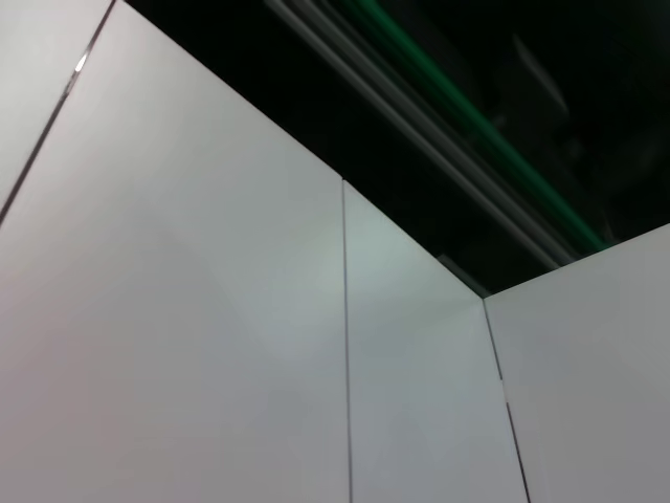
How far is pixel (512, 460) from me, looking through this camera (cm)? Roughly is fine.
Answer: approx. 102 centimeters
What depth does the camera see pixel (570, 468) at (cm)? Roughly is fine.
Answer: approx. 98 centimeters
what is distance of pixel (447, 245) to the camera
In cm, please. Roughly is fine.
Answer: approx. 370 centimeters
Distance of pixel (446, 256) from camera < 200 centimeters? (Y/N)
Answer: N
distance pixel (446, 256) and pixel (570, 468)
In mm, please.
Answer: approx. 2864 millimeters
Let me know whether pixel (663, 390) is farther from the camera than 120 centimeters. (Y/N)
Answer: N
